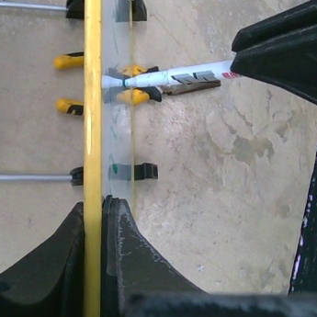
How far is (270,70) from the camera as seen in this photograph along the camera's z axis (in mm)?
206

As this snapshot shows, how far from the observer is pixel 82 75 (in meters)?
0.349

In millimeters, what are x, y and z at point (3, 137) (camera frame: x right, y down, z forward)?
(-129, -18, 316)

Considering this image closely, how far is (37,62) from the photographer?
33.4 centimetres

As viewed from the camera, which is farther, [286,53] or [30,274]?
[286,53]

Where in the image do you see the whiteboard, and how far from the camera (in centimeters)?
(93,56), 12.7 centimeters

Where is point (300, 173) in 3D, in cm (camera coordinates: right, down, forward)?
(14.6, 1.5, 42.3)

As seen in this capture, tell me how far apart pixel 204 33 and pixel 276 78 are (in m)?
0.212

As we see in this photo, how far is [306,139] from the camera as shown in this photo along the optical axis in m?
0.432

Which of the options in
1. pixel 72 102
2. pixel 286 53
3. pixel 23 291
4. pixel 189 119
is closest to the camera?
pixel 23 291

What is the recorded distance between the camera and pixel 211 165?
38.5 cm

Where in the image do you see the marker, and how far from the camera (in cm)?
[183,76], 22.9 cm

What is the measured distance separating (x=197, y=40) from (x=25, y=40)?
17.0 cm

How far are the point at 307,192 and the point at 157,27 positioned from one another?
0.745 feet

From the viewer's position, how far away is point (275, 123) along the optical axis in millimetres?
419

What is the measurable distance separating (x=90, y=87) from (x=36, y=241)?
0.736ft

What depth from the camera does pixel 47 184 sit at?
325 millimetres

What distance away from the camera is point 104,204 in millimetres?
130

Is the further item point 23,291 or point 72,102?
point 72,102
